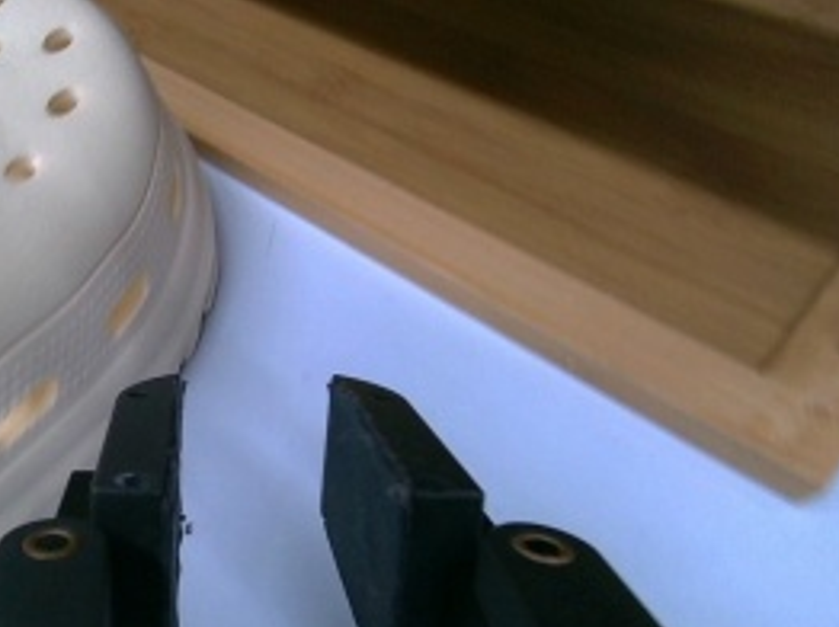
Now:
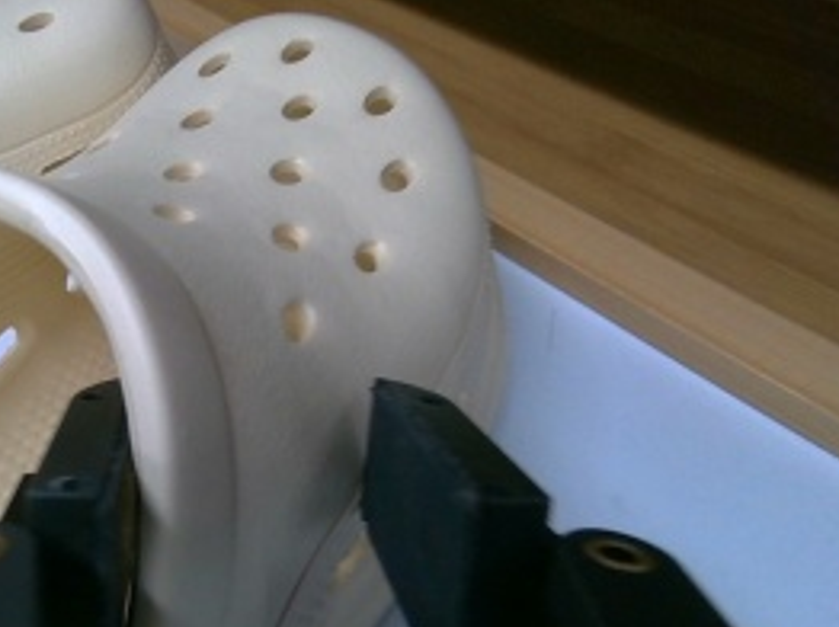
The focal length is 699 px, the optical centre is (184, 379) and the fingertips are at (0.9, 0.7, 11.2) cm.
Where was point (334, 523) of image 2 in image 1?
out of view
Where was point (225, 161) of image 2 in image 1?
out of view
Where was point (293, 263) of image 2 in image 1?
out of view
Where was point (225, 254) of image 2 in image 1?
out of view
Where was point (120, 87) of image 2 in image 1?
out of view
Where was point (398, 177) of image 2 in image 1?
[65, 103]
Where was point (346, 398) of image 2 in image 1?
out of view
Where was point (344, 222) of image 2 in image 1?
[2, 142]
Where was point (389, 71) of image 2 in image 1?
[70, 14]
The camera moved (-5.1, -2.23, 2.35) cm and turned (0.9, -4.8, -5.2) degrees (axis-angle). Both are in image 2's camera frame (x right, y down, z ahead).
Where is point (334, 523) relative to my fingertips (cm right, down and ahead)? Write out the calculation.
Same point in image 1: out of view, so can't triangulate
Estimated depth ≈ 9.1 cm
Right of the camera = (x - centre x) * depth / focal length = (334 - 184) * 9.1 / 699 = 2.0 cm
Down from the camera = (y - centre y) * depth / focal length = (523 - 379) * 9.1 / 699 = 1.9 cm
Offset = (right, down, depth) - fingertips = (2.0, 1.9, 9.1) - (0.9, 0.7, 11.2) = (1.1, 1.2, -2.1) cm
Between the fingers? yes
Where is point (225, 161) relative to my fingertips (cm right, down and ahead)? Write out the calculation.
Same point in image 1: out of view, so can't triangulate
Estimated depth ≈ 13.5 cm
Right of the camera = (x - centre x) * depth / focal length = (225 - 184) * 13.5 / 699 = 0.8 cm
Down from the camera = (y - centre y) * depth / focal length = (161 - 379) * 13.5 / 699 = -4.2 cm
Offset = (right, down, depth) - fingertips = (0.8, -4.2, 13.5) - (0.9, 0.7, 11.2) = (-0.1, -4.9, 2.3) cm
Between the fingers? no
